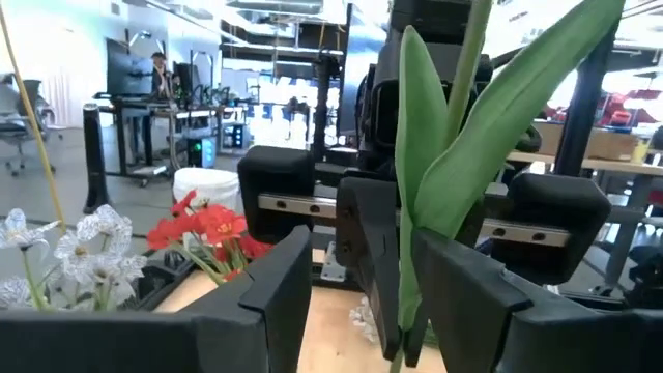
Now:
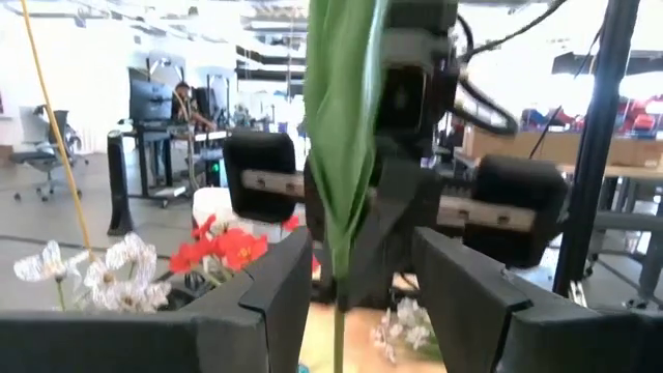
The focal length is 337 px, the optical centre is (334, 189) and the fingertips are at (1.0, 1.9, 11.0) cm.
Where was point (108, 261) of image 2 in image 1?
[79, 232]
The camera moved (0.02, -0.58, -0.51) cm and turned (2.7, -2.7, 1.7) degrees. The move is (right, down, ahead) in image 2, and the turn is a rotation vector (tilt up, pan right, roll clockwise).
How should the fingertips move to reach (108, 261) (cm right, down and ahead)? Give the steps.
Same point in image 1: (79, 232)
Lens distortion: small
Without the rotation = (79, 232) rotated by (-2.7, 2.7, -1.7) degrees = (103, 254)
Disparity in y = 254 − 261 = -7 px, too small to triangulate
Estimated depth ≈ 20.3 cm
Right of the camera ≈ -13.8 cm
Down from the camera ≈ 4.4 cm
From the fingertips = (right, down, depth) − fingertips = (-13.8, 4.4, 20.3) − (1.0, 1.9, 11.0) = (-14.8, 2.5, 9.3) cm
Is that point where the fingertips would close? no
